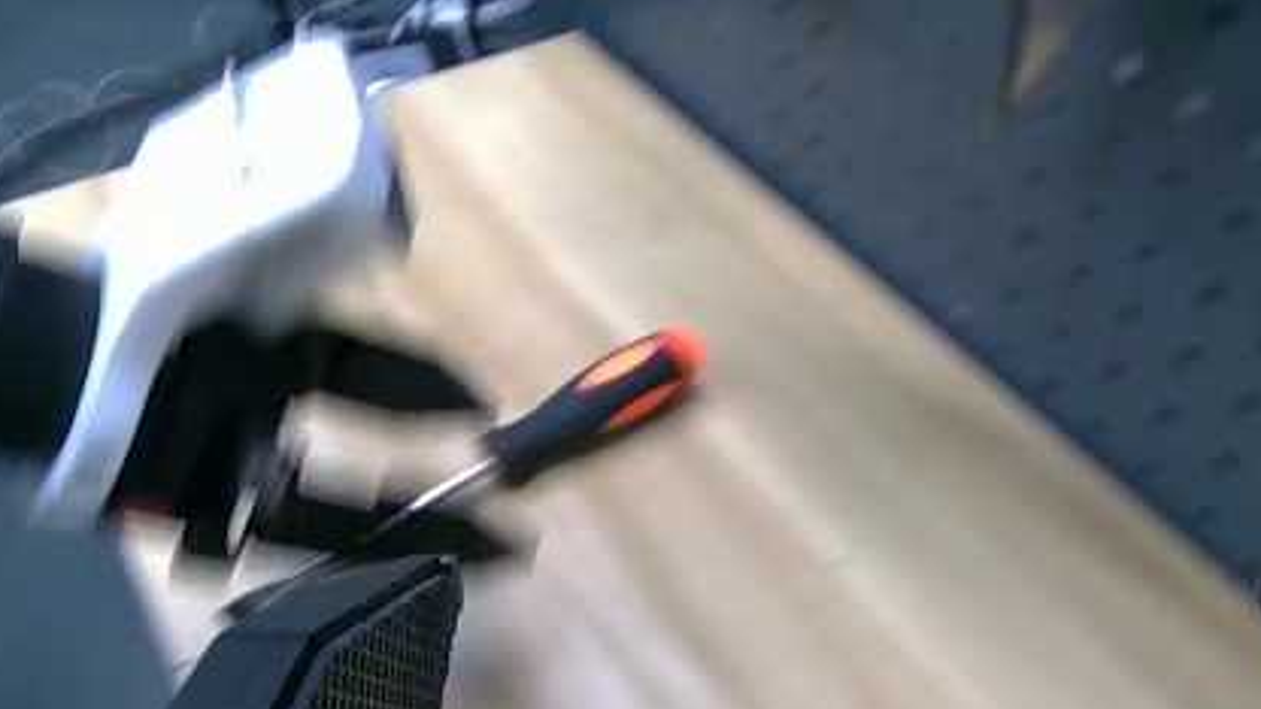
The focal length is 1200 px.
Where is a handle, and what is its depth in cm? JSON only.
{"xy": [628, 389], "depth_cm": 42.2}
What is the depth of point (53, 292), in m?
0.239
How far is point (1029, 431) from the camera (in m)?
0.415
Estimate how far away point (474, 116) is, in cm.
57.2
